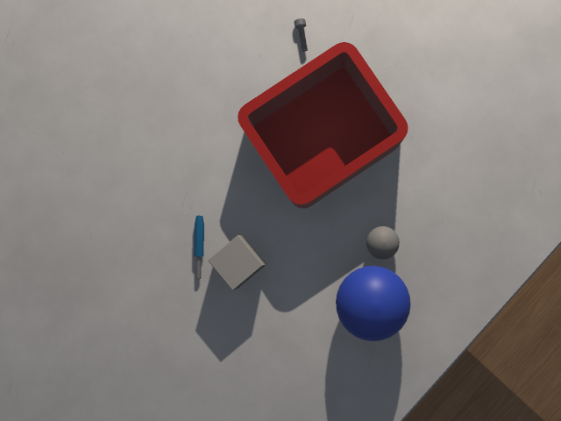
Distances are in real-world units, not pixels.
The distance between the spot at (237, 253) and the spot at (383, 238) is 11.3cm.
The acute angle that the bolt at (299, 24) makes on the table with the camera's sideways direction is 80 degrees.
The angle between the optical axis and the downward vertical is 6 degrees.
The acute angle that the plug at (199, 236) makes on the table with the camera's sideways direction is 90 degrees.
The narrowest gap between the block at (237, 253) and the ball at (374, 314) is 6.0cm.
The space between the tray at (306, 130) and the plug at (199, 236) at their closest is 6.6cm.
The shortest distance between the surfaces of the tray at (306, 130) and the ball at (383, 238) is 4.4cm.
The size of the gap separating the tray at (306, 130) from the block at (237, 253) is 4.8cm.
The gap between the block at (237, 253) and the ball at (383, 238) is 8.2cm.
